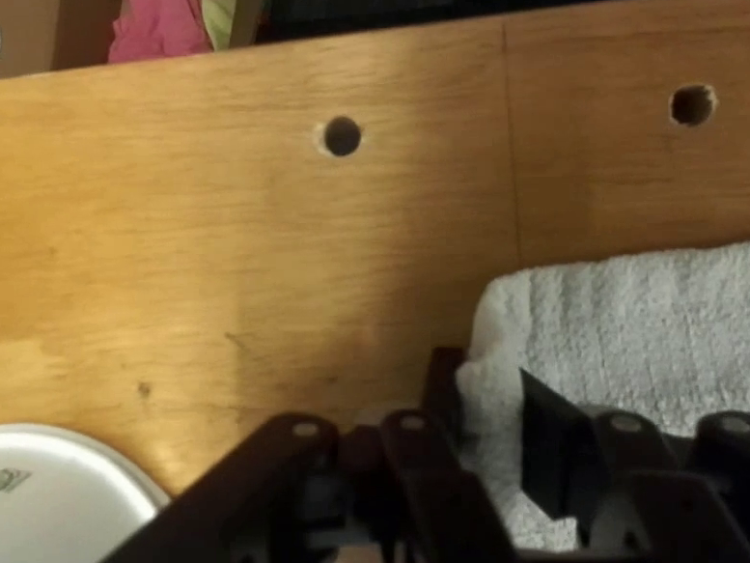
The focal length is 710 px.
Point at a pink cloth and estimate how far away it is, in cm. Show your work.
Pixel: (159, 30)
Opposite edges: (113, 25), (200, 10)
Size in the image = sqrt((200 - 113)^2 + (25 - 10)^2) = 88 px
True size: about 13.6 cm
Distance from the camera = focal length * true size / size in the image = 710 * 13.6 / 88 = 109.7 cm
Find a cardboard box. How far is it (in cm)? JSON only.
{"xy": [43, 6], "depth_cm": 91.3}
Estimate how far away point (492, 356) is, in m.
0.16
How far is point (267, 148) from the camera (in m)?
0.18
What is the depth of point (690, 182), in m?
0.16
